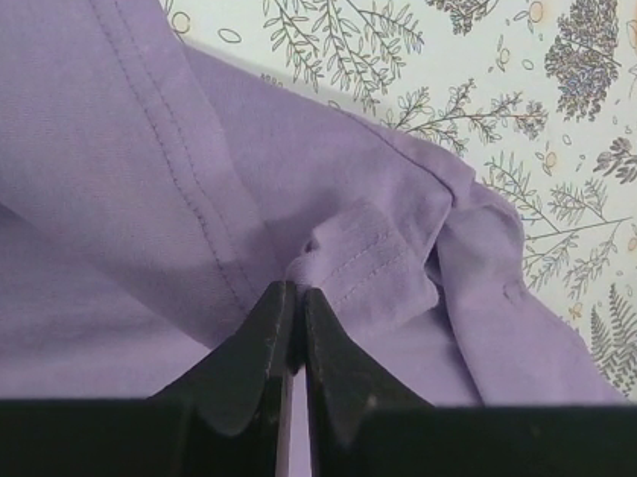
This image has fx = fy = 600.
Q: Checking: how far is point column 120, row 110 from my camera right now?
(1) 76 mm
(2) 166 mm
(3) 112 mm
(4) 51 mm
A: (2) 166 mm
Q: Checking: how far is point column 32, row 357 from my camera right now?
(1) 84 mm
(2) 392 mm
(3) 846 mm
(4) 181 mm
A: (4) 181 mm
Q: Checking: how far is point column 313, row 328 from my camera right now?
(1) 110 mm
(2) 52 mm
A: (1) 110 mm
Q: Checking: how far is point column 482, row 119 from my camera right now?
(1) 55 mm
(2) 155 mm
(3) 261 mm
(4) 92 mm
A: (3) 261 mm
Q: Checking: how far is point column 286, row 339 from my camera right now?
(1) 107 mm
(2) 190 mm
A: (1) 107 mm
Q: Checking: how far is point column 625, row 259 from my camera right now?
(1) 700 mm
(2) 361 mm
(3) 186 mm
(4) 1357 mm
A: (2) 361 mm
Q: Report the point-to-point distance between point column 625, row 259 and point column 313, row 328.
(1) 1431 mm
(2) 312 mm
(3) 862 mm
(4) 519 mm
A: (2) 312 mm
